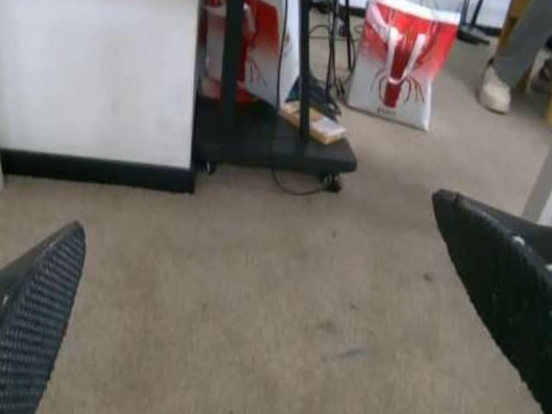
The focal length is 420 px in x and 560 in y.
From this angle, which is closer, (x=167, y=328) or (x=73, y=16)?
(x=167, y=328)

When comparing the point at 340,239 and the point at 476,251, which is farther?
the point at 340,239

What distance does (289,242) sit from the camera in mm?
925

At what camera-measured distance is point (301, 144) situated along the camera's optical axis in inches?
43.41

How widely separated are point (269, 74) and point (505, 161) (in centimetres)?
86.7

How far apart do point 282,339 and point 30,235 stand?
1.685 feet

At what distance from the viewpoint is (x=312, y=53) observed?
2.018 meters

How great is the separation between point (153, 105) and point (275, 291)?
15.80 inches

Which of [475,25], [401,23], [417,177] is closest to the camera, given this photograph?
[417,177]

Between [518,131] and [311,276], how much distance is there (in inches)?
49.89

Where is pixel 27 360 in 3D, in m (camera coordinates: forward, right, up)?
(0.079, -0.050, -0.023)

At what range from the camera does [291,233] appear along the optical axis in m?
0.953

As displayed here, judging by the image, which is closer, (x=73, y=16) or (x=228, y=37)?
(x=73, y=16)

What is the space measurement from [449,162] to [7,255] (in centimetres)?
125.6

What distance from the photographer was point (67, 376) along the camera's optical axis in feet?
1.913

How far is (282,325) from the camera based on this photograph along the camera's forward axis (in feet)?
2.452

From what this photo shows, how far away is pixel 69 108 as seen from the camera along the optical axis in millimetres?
871

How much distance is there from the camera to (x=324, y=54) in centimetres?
204.9

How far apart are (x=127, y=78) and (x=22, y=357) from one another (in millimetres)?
863

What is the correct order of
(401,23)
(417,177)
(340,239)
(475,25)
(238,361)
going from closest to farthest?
(238,361) → (340,239) → (417,177) → (401,23) → (475,25)

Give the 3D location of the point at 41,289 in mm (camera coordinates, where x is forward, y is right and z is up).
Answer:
(85, -50, -13)

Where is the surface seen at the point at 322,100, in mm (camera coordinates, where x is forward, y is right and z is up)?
(1345, 145, 252)

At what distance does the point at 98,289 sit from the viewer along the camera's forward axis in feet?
2.351
